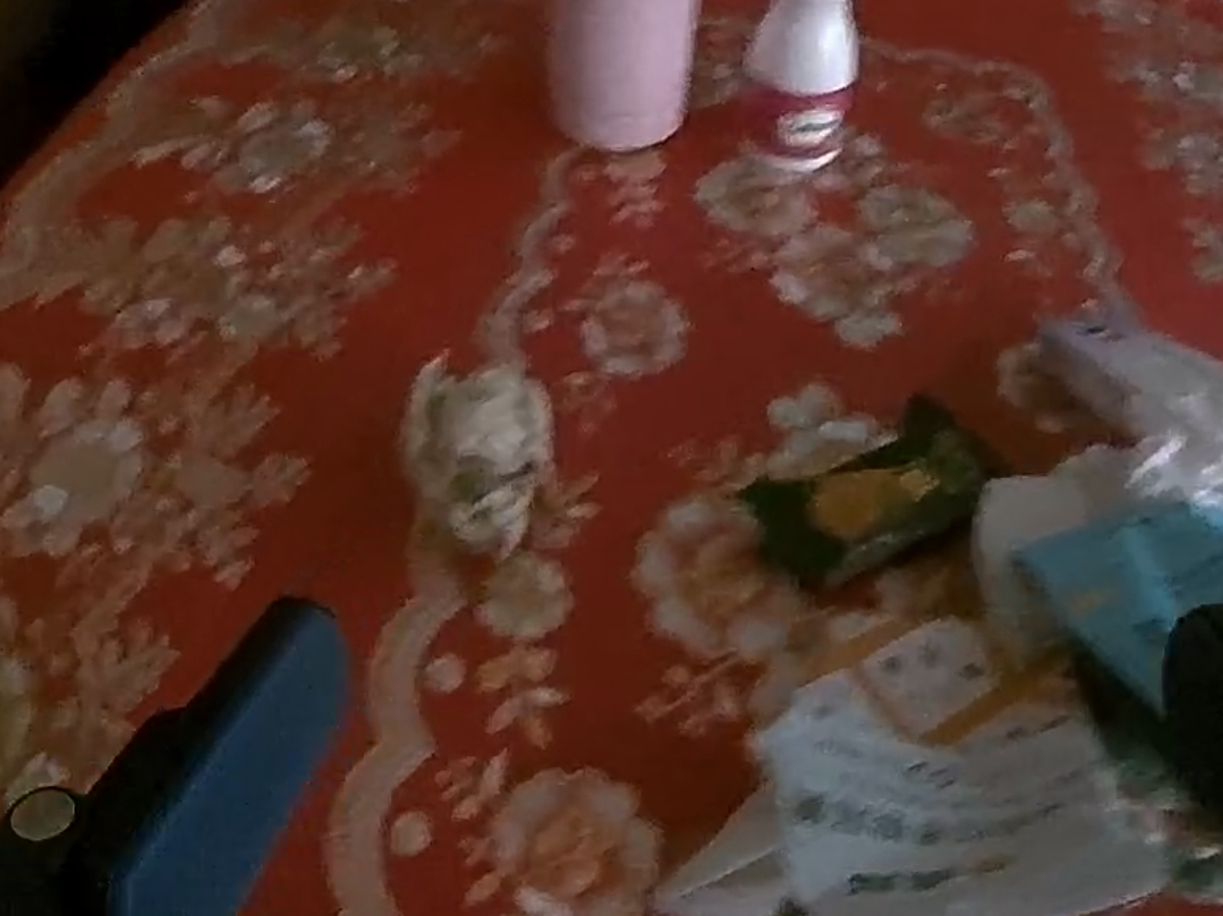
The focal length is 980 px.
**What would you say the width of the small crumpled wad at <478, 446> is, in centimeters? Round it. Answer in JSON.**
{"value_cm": 5}

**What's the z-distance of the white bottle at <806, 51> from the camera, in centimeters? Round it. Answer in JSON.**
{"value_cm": 43}

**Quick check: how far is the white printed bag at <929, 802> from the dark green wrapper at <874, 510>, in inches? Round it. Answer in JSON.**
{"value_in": 4}

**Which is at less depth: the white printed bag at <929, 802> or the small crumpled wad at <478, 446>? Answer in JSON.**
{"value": "white printed bag"}

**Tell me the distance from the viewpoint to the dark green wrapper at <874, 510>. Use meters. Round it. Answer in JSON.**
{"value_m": 0.30}

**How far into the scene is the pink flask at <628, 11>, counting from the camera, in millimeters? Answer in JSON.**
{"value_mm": 413}

